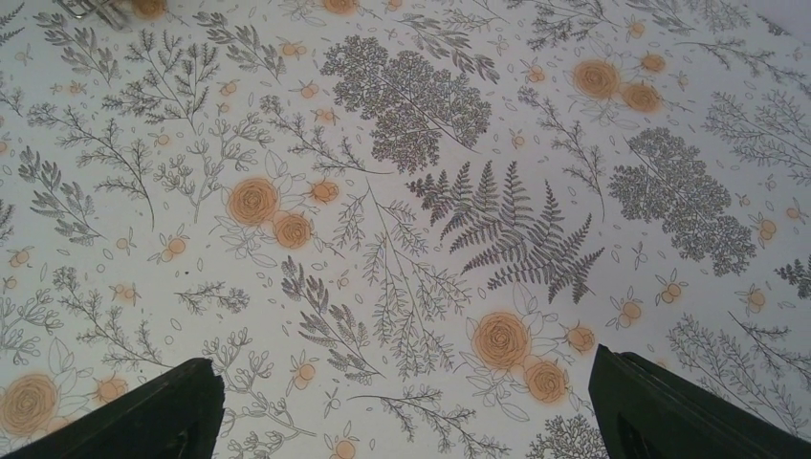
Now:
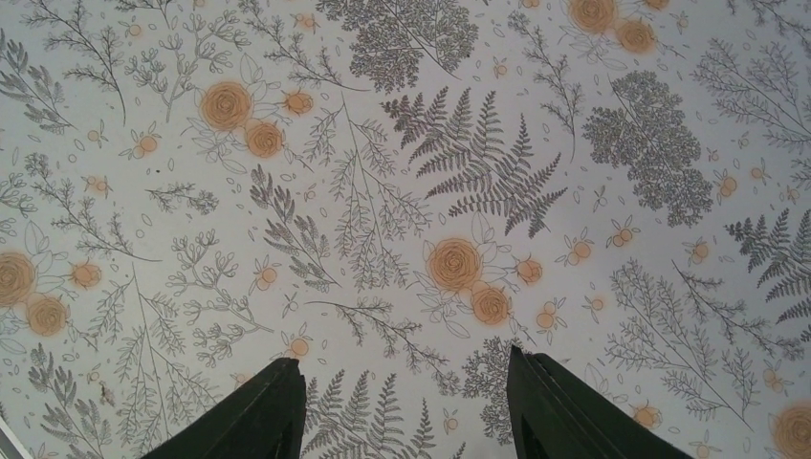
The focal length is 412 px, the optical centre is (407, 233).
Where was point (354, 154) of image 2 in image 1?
[384, 236]
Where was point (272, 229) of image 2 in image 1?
[306, 322]
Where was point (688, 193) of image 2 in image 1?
[728, 240]
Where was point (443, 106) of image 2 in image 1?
[467, 180]
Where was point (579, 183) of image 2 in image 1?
[615, 241]
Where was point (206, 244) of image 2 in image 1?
[238, 344]
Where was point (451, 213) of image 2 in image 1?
[491, 286]
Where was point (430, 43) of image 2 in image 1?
[447, 123]
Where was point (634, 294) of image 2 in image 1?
[697, 352]
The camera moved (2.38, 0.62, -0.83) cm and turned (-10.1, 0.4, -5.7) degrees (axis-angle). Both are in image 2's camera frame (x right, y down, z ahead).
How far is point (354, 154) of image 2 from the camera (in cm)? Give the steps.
Match in image 1: (384, 236)
Lens distortion: small
Corrected for the turn = (384, 236) rotated by (10.1, -0.4, 5.7) degrees = (384, 160)
Parallax in x = 384 - 354 = 30 px
Pixels from centre = 384 - 407 = -23 px
Depth = (focal length * move right - pixels from centre * move ahead) / parallax = (412 * 2.38 - (-23) * (-0.83)) / 30 = (980.56 - 19.09) / 30 = 961.47 / 30 = 32.0 cm
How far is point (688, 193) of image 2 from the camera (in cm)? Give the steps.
Match in image 1: (728, 240)
Lens distortion: small
Corrected for the turn = (728, 240) rotated by (10.1, -0.4, 5.7) degrees = (727, 199)
Parallax in x = 727 - 688 = 39 px
Pixels from centre = 727 - 407 = 320 px
Depth = (focal length * move right - pixels from centre * move ahead) / parallax = (412 * 2.38 - 320 * (-0.83)) / 39 = (980.56 - (-265.6)) / 39 = 1246.16 / 39 = 32.0 cm
